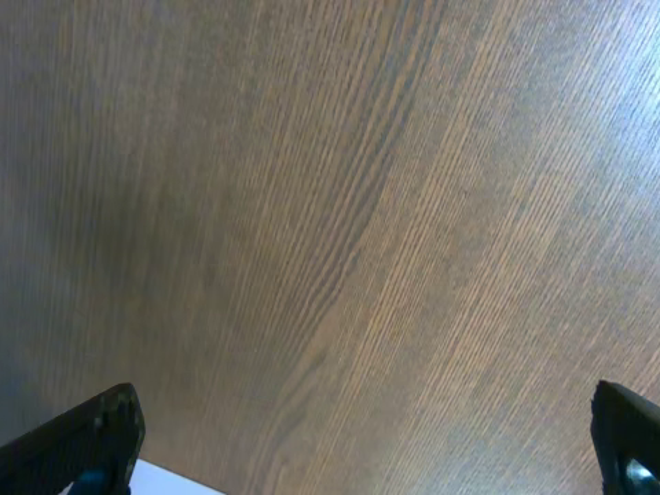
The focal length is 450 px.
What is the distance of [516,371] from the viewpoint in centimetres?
27.3

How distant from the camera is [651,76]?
0.694 feet

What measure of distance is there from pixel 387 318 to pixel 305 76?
15.3cm

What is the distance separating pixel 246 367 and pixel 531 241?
206mm

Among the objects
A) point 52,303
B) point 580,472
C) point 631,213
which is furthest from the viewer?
point 52,303

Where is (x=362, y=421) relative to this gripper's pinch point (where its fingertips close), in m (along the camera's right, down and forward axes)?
(0.018, 0.086, 0.214)

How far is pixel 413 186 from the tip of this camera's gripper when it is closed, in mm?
179

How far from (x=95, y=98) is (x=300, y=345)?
20.2 cm

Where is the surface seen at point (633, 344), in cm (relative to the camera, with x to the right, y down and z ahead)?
(18.0, 5.8, 25.2)

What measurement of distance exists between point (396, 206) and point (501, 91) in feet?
0.274

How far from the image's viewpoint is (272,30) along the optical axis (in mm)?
247

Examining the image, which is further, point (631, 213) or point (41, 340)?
point (41, 340)

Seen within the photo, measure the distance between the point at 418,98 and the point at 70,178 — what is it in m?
0.231

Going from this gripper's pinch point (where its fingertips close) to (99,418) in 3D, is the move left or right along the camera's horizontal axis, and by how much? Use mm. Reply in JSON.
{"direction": "left", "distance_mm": 47}

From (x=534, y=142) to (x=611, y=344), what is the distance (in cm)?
13.0

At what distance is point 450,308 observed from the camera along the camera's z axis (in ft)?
0.888

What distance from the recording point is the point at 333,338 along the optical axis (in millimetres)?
295

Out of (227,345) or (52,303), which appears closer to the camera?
(227,345)

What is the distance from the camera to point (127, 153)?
28.9 centimetres

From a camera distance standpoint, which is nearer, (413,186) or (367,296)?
(413,186)

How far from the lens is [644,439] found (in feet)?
0.242

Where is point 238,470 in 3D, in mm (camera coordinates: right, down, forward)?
(-70, 172, 347)

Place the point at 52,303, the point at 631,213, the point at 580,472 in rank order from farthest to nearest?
the point at 52,303, the point at 580,472, the point at 631,213

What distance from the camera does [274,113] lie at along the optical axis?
10.23 inches

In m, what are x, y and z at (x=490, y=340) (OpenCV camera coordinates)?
(0.100, 0.058, 0.271)

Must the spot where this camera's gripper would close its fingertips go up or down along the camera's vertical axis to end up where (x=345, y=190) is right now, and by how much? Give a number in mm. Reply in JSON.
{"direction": "up", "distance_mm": 68}

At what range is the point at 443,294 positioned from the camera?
0.269 m
